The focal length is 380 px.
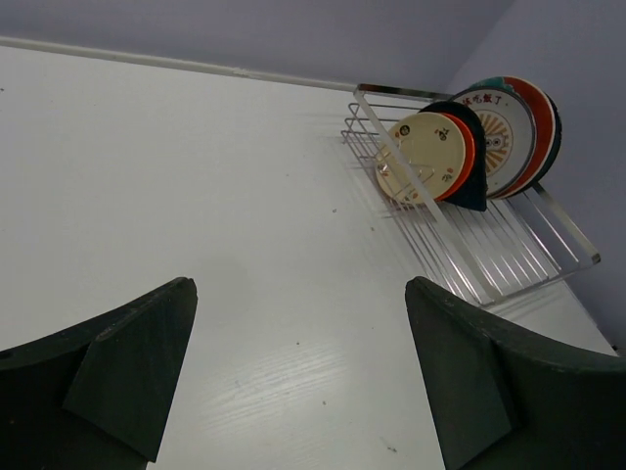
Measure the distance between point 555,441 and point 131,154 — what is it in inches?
20.56

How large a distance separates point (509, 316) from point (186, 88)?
2.066 ft

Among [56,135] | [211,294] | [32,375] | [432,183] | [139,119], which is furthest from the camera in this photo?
[432,183]

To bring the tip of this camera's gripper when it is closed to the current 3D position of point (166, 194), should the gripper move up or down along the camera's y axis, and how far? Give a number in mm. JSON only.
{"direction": "up", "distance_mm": 73}

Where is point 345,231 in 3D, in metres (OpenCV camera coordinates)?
(0.044, -0.013, 0.565)

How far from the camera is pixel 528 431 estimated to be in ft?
0.221

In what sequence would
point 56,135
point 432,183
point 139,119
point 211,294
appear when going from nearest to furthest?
point 211,294 → point 56,135 → point 139,119 → point 432,183

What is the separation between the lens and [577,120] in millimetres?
744

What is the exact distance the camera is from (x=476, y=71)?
909 millimetres

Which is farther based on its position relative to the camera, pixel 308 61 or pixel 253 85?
pixel 308 61

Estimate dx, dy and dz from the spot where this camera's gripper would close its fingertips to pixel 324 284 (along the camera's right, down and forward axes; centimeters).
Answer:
(1.7, 4.0, 34.5)

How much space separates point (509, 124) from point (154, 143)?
55.6 centimetres

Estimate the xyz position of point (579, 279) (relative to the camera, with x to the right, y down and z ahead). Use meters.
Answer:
(0.535, 0.079, 0.768)

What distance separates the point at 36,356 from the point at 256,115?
0.609 metres

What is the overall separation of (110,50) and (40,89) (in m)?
0.151

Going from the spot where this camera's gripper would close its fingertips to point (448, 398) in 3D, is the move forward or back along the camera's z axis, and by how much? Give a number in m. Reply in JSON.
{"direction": "back", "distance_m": 0.043}

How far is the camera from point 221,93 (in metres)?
0.629

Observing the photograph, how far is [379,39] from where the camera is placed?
2.541 ft

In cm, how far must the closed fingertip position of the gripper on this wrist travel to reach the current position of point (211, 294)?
29.6

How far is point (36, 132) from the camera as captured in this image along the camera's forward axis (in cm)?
44.4

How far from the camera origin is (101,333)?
0.294ft

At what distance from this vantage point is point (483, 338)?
0.279 ft

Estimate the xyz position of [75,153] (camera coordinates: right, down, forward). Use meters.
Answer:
(-0.286, -0.104, 0.451)

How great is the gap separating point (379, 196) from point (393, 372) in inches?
11.74

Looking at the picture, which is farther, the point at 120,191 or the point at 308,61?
the point at 308,61

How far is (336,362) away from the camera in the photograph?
0.438 m

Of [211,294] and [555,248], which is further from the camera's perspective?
[555,248]
